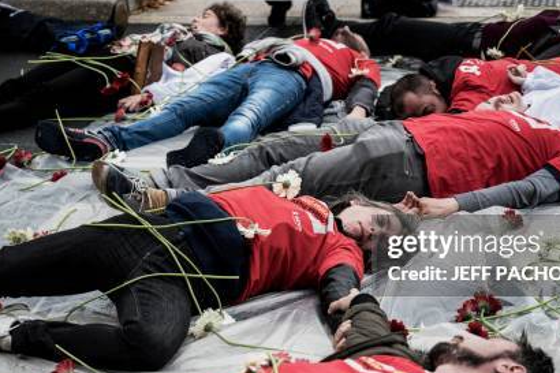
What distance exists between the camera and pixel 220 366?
3.80 m

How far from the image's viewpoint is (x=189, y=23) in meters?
8.63

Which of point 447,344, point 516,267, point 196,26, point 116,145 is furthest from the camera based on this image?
point 196,26

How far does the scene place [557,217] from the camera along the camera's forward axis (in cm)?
482

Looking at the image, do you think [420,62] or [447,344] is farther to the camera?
[420,62]

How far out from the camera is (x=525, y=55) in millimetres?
6732

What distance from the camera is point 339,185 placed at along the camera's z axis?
488 cm

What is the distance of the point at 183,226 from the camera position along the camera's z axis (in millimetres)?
4089

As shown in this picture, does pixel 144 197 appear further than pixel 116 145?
No

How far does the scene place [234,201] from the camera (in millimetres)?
4256

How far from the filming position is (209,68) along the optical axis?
655cm

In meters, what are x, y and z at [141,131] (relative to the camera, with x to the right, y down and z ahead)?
(-0.78, -0.31, 5.89)

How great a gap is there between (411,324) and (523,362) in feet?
3.08

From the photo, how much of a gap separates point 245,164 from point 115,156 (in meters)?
0.87

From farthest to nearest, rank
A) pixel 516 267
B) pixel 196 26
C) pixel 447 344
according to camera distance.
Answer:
pixel 196 26, pixel 516 267, pixel 447 344

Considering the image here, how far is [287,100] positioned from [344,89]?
0.57 m

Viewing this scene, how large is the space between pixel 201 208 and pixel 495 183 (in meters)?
1.60

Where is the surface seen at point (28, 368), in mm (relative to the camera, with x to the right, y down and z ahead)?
(-899, 648, 3747)

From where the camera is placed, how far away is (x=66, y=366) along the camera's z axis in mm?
3628

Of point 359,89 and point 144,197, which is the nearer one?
point 144,197

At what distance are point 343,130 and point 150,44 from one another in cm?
155

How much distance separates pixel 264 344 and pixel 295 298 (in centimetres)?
33

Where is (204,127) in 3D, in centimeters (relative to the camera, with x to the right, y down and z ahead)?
(-43, -33, 587)
